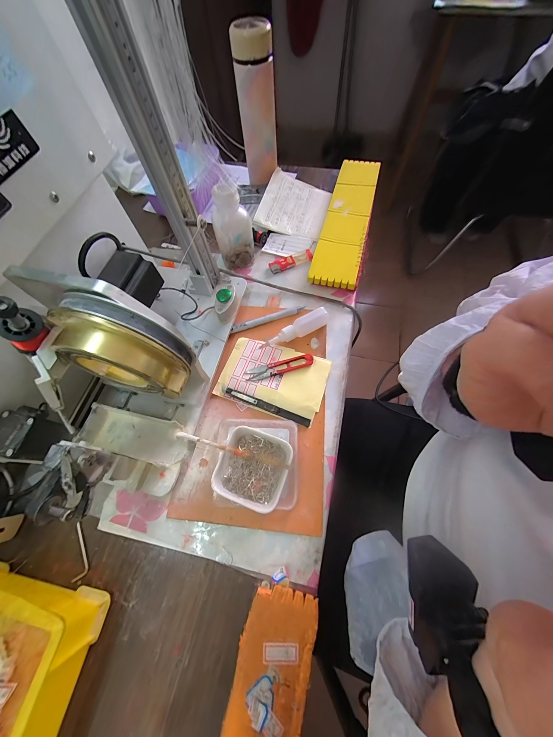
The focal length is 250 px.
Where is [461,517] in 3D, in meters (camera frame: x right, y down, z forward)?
(0.170, 0.137, 0.230)

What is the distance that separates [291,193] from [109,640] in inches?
29.04

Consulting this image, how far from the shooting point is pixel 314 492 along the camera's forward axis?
0.31 metres

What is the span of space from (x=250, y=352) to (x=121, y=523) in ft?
0.91

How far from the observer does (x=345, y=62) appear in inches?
46.46

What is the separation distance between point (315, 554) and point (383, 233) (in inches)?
75.44

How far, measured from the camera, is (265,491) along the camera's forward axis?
29.7cm

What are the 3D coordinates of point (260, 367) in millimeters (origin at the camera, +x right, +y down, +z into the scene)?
(-24, -1, 379)

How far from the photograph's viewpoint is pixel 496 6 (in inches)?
27.48

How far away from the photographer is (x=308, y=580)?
0.28 metres

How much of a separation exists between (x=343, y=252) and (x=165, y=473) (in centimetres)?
44.6

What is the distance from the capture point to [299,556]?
28.6 cm

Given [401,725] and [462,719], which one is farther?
[401,725]

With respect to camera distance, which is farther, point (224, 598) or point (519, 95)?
point (519, 95)

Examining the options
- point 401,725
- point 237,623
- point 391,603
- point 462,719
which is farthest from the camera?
point 391,603

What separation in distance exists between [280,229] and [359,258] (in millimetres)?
175

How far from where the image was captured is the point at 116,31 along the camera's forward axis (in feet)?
0.61

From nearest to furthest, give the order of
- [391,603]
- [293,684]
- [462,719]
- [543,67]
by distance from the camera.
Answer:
[462,719] < [293,684] < [391,603] < [543,67]

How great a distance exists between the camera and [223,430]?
0.35 meters

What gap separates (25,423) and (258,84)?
58.2cm

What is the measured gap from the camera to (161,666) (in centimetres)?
25.7

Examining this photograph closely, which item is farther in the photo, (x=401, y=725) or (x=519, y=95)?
(x=519, y=95)

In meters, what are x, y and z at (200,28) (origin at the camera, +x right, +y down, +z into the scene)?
(-0.239, -1.068, 0.786)
